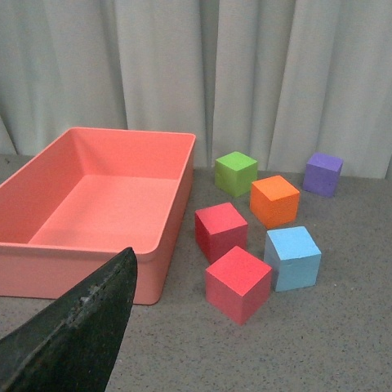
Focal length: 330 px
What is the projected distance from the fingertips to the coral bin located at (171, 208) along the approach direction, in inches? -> roughly 11.5 inches
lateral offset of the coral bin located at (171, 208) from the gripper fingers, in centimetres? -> left 10.1 centimetres
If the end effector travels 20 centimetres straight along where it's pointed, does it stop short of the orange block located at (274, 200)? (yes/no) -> yes
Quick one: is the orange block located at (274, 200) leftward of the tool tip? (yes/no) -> no
